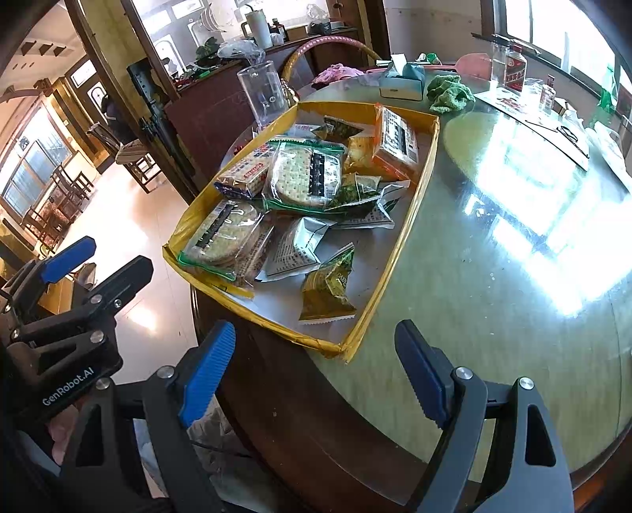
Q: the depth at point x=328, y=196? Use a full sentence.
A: The camera is separated from point x=328, y=196 by 22.5 cm.
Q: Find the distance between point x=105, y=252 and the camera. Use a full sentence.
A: The z-distance from the camera to point x=105, y=252 is 168.6 cm.
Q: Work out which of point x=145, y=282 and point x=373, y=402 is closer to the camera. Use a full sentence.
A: Weighing point x=145, y=282 against point x=373, y=402 for camera distance, the nearer is point x=145, y=282.
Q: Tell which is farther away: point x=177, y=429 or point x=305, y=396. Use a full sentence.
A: Ranking point x=177, y=429 and point x=305, y=396 by depth, the farther comes out as point x=305, y=396.
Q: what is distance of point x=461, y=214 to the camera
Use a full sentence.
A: As far as I can tell, point x=461, y=214 is 25.6 cm from the camera.
